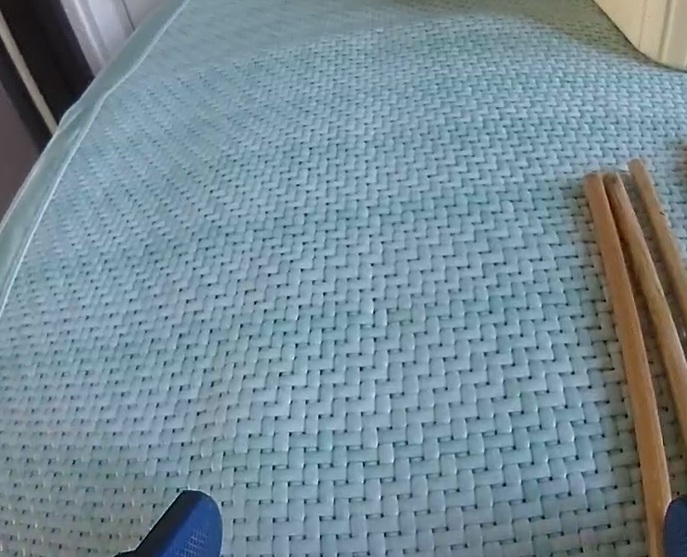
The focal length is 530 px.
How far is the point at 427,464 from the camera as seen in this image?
0.125m

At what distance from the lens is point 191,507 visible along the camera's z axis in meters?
0.101

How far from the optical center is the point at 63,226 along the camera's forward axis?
23.4cm

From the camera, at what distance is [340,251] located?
0.180 meters

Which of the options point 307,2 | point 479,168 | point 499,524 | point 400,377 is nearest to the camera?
point 499,524

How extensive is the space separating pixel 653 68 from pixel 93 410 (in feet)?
0.963

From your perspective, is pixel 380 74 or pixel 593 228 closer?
pixel 593 228

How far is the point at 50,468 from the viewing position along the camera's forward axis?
0.149 m

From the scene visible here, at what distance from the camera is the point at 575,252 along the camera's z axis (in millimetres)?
158

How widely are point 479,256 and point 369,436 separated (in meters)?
0.068

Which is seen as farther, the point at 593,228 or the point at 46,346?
the point at 46,346

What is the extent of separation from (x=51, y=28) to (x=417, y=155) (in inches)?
26.38

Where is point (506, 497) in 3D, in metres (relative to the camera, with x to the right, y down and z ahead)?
(0.038, 0.052, 0.114)

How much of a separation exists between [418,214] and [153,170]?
0.138 meters

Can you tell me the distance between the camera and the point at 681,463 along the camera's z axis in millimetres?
107

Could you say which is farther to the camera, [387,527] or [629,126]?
[629,126]

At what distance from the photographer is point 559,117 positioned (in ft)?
0.682

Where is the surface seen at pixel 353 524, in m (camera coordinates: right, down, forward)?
(0.001, 0.059, 0.119)

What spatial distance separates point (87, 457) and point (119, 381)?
2.8 centimetres

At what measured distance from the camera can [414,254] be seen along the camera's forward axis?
172 mm

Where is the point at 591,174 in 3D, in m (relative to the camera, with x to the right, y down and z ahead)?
(0.088, -0.040, 0.175)

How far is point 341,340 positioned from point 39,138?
2.663ft

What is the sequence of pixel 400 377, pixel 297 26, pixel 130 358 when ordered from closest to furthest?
pixel 400 377
pixel 130 358
pixel 297 26
